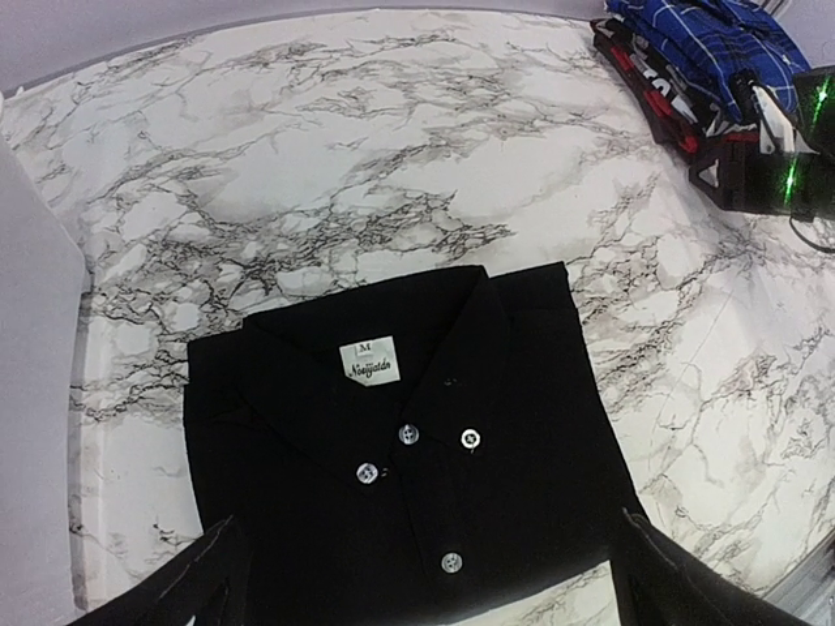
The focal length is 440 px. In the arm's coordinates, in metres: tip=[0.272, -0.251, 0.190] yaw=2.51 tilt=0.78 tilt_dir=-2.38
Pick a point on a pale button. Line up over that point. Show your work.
Pale button: pixel (367, 472)
Spot straight below the gripper: (385, 503)
Offset right in the picture ≈ -0.010 m
Offset up in the picture ≈ 0.017 m
Picture right, in the arm's axes = (cos(yaw), sin(yaw)) = (cos(2.51), sin(2.51)) = (-0.807, 0.590)
Picture up, in the arm's axes = (-sin(yaw), cos(yaw)) = (-0.590, -0.807)
Move = offset right × picture right + offset up × picture up = -0.010 × (-0.807, 0.590) + 0.017 × (-0.590, -0.807) = (-0.002, -0.020) m
Target = tip + move = (0.272, -0.251) + (-0.002, -0.020) = (0.270, -0.271) m
Distance to move = √((-0.002)² + (-0.020)²) = 0.02010 m
Lined up already (within 0.02 m)? 0.02010 ≥ 0.02, so no
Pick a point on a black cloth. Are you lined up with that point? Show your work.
Black cloth: pixel (526, 505)
Spot straight below the gripper: (385, 503)
Offset right in the picture ≈ 0.084 m
Offset up in the picture ≈ -0.004 m
Picture right, in the arm's axes = (cos(yaw), sin(yaw)) = (cos(2.51), sin(2.51)) = (-0.807, 0.590)
Picture up, in the arm's axes = (-sin(yaw), cos(yaw)) = (-0.590, -0.807)
Move = offset right × picture right + offset up × picture up = 0.084 × (-0.807, 0.590) + (-0.004) × (-0.590, -0.807) = (-0.065, 0.053) m
Target = tip + move = (0.272, -0.251) + (-0.065, 0.053) = (0.207, -0.198) m
Distance to move = √((-0.065)² + 0.053²) = 0.084 m
Lined up (within 0.02 m)? 0.084 ≥ 0.02, so no
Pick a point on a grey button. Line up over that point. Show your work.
Grey button: pixel (410, 433)
Spot straight below the gripper: (385, 503)
Offset right in the picture ≈ 0.015 m
Offset up in the picture ≈ 0.041 m
Picture right, in the arm's axes = (cos(yaw), sin(yaw)) = (cos(2.51), sin(2.51)) = (-0.807, 0.590)
Picture up, in the arm's axes = (-sin(yaw), cos(yaw)) = (-0.590, -0.807)
Move = offset right × picture right + offset up × picture up = 0.015 × (-0.807, 0.590) + 0.041 × (-0.590, -0.807) = (-0.036, -0.024) m
Target = tip + move = (0.272, -0.251) + (-0.036, -0.024) = (0.236, -0.275) m
Distance to move = √((-0.036)² + (-0.024)²) = 0.043 m
Lined up already (within 0.02 m)? 0.043 ≥ 0.02, so no
